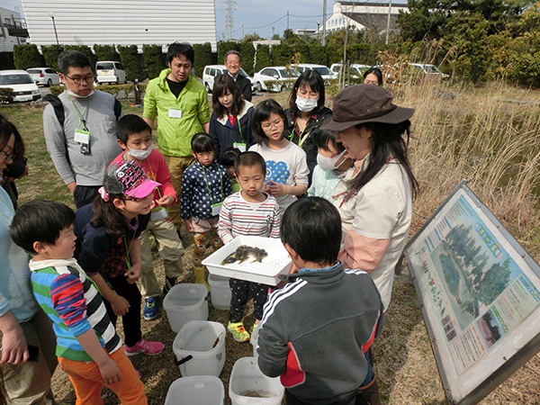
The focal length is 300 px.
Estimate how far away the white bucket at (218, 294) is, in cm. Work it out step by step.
Edge pixels: (217, 275), (222, 309)
Physical size ~ 32.7 cm
Apparent size = sqrt((222 - 217)**2 + (309 - 275)**2) = 34 px
Depth = focal length * physical size / apparent size = 300 * 32.7 / 34 = 288.5 cm
